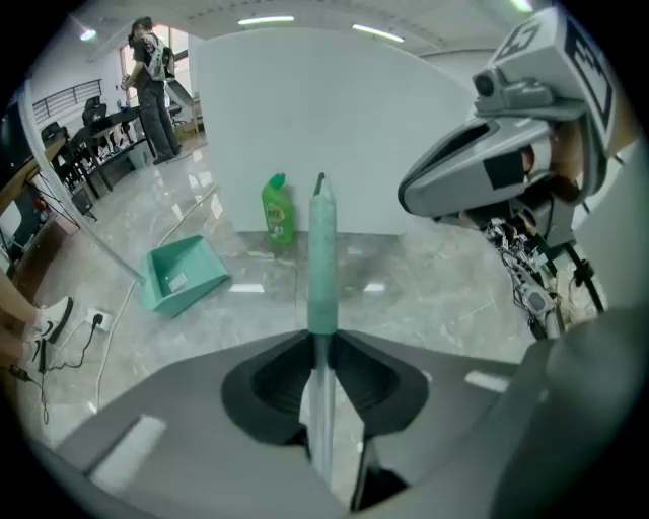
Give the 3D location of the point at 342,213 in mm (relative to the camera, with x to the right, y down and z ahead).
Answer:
(69, -151, 475)

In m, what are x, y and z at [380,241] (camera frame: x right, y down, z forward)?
(0.221, -0.069, 0.539)

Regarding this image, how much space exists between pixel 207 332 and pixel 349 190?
0.52 meters

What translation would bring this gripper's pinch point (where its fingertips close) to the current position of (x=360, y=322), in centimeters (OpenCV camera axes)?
(9.2, 10.4, 25.3)

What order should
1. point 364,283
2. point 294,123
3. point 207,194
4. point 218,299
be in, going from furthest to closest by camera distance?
point 207,194 > point 364,283 > point 218,299 > point 294,123

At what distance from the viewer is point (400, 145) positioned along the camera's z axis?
0.30 meters

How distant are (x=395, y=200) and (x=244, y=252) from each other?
1.647ft

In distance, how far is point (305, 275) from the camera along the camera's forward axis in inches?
16.75

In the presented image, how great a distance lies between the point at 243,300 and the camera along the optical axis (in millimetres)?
359

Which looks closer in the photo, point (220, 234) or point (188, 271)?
point (188, 271)

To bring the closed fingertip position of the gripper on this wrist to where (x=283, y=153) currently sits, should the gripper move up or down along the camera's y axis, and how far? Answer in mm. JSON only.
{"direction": "up", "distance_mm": 310}

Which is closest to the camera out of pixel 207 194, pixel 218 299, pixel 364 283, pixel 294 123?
pixel 294 123

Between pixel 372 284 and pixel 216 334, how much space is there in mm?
430

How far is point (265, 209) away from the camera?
384mm

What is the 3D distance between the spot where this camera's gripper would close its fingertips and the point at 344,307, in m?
0.28

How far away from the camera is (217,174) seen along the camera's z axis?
13.12 inches

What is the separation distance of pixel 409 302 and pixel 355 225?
305 millimetres

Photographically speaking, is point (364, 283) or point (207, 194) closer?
point (364, 283)

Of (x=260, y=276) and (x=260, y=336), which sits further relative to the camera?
(x=260, y=276)

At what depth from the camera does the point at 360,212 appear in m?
0.47

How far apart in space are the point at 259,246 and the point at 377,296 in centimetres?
38.8

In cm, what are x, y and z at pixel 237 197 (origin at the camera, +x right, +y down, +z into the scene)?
(-24.1, -18.4, 39.5)

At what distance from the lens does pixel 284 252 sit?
1.513 feet

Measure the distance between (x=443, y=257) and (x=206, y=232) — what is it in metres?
0.93

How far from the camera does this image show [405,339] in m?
0.35

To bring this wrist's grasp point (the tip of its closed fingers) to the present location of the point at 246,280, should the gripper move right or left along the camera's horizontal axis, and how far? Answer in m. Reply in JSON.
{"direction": "left", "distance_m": 0.209}

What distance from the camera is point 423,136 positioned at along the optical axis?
0.912 ft
